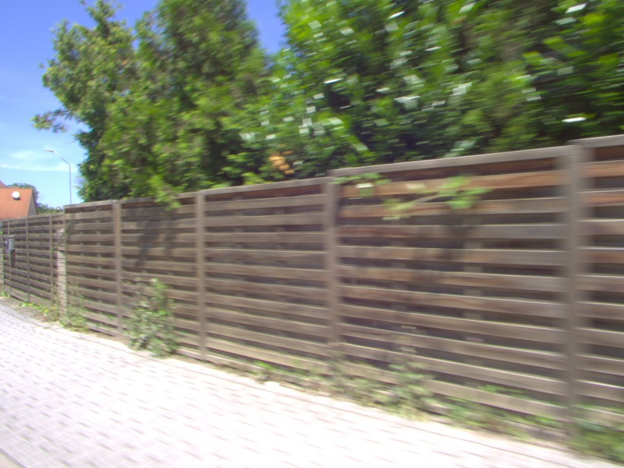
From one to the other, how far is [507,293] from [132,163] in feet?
14.6

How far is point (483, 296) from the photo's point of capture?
2780 mm

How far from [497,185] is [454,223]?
1.24 ft

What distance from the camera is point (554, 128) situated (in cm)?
367

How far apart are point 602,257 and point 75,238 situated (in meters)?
6.87

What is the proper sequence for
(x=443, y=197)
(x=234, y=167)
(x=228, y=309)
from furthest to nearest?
(x=234, y=167) → (x=228, y=309) → (x=443, y=197)

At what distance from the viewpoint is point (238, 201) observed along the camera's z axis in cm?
428

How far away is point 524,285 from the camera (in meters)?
2.59

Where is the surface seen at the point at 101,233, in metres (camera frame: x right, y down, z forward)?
(-2.97, 0.00, 6.17)

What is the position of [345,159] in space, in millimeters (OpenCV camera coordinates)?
(356, -754, 4425)

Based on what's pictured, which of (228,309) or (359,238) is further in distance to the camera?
(228,309)

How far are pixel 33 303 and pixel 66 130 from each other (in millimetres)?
4743

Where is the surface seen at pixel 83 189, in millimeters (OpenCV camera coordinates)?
(-3814, -716, 7317)

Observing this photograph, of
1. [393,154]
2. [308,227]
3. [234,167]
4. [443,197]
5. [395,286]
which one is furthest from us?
[234,167]

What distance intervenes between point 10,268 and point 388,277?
36.5 ft

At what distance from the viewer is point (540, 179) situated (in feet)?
8.32

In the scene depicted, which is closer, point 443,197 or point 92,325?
point 443,197

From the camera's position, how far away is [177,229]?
4972 mm

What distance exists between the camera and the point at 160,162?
16.4 ft

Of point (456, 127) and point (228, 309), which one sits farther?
point (228, 309)

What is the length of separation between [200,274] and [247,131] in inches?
61.9

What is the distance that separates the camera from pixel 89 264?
21.4 feet

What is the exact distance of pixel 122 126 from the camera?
5.15m
